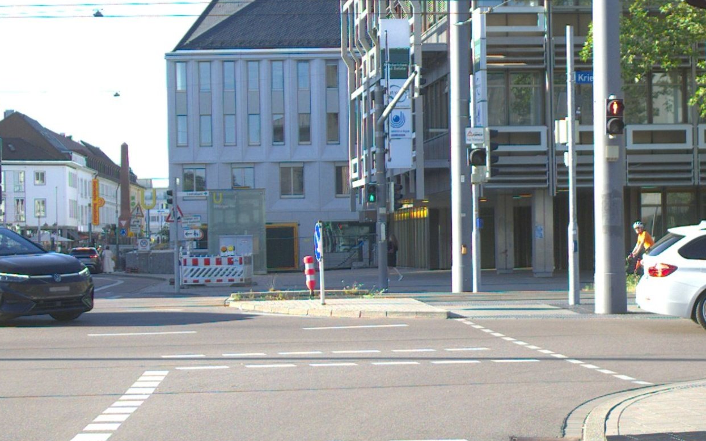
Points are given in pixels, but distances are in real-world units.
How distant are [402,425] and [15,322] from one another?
15588 millimetres

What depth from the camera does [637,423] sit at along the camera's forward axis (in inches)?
581

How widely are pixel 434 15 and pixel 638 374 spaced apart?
48229 mm

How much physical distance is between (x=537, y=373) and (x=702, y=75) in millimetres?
49336

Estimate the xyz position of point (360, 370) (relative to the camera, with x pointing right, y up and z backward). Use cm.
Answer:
(8, -155, -2014)

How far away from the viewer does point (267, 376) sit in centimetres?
1953

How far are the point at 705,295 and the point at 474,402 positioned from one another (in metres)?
9.56

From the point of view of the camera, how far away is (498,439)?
13677mm

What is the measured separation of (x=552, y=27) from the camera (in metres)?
65.7

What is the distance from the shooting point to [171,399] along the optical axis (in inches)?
674

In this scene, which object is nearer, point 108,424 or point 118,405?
point 108,424

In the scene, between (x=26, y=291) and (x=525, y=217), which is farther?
(x=525, y=217)

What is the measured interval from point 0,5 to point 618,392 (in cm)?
2188

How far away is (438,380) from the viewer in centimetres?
1895

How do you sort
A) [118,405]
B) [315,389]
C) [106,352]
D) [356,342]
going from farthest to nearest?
[356,342], [106,352], [315,389], [118,405]

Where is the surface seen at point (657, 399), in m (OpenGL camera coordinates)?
(2.64, -1.54, -16.81)

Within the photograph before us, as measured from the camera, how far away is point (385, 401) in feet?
54.9

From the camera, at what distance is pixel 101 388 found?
18432mm

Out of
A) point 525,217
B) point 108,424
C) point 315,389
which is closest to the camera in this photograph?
point 108,424

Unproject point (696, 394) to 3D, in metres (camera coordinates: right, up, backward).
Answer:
(3.05, -1.53, -17.21)

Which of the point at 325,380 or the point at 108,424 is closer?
the point at 108,424

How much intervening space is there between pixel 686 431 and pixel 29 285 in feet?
53.1

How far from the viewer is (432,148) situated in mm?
66959
